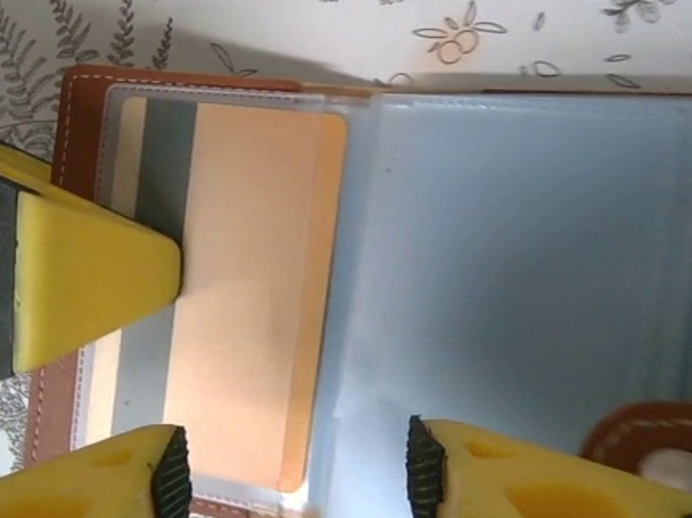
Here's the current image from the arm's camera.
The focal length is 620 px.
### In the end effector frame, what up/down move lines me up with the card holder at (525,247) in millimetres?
Up by 18 mm

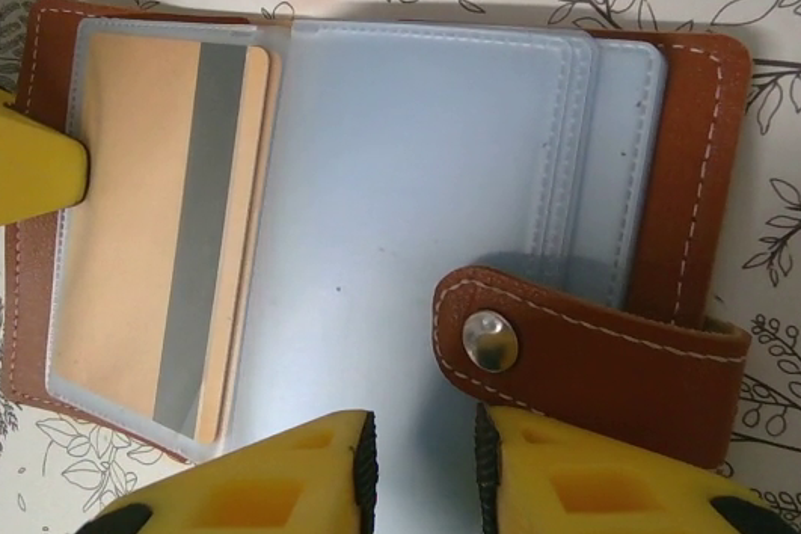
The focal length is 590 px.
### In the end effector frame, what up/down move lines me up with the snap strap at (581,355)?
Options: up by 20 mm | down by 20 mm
up by 20 mm

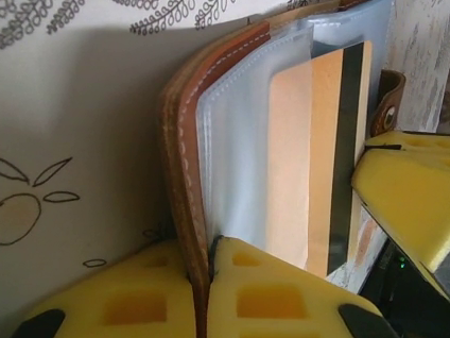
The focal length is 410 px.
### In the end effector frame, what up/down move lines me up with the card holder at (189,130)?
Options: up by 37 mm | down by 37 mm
up by 37 mm

